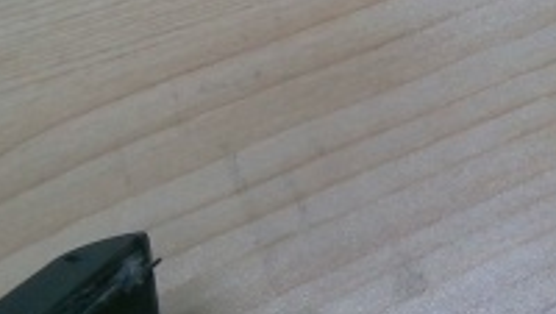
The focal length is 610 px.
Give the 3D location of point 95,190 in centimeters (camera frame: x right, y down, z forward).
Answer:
(-3.5, 0.7, 12.8)

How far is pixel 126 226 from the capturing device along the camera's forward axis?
0.123 metres

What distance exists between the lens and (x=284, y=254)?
115mm

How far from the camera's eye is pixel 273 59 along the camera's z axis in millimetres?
138

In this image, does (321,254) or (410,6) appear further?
(410,6)

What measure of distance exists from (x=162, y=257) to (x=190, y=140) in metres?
0.026

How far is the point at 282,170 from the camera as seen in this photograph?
12.4 centimetres

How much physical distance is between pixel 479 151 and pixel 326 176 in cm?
3.2

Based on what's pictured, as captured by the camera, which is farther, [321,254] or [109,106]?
[109,106]

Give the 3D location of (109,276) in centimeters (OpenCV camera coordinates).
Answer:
(-2.1, 1.5, 8.0)

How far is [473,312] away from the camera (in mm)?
104

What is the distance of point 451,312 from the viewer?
105 millimetres

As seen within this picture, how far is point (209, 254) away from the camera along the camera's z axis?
0.118 m

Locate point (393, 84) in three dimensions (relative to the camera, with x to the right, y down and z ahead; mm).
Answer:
(25, -16, 131)

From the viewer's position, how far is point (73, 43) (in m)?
0.147

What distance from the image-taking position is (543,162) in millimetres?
117

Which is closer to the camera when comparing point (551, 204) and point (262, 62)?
point (551, 204)

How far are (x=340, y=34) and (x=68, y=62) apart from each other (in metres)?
0.060

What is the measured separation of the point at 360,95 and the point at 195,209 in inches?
1.64

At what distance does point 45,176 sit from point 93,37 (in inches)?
1.38
